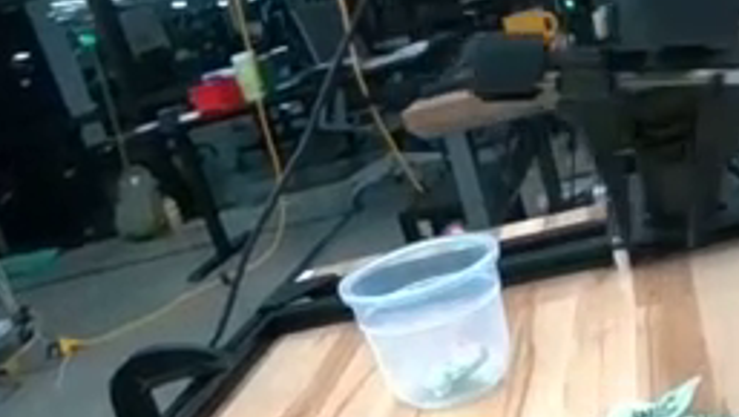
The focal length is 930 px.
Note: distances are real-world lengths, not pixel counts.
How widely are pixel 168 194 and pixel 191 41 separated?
0.772 meters

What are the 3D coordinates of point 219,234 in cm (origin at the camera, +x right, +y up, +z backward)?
(-72.0, -13.8, -466.8)

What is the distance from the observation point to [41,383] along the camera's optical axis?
388.7 cm

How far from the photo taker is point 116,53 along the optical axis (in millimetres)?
4881

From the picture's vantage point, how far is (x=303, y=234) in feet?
13.395

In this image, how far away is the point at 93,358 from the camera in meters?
3.768

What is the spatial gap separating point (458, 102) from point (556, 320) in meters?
1.326

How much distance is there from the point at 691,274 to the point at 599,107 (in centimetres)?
28.5

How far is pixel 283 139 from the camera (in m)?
4.475

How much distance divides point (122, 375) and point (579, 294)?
0.362 metres

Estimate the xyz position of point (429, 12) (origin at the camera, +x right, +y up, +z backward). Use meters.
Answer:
(0.260, 0.797, -3.953)

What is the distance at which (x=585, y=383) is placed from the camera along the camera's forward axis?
1.815 feet

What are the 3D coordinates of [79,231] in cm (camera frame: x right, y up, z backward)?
(-148.9, -13.4, -499.2)

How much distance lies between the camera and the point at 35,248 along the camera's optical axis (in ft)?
16.383

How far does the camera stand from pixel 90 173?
495.5cm

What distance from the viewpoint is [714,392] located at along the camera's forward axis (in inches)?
19.30
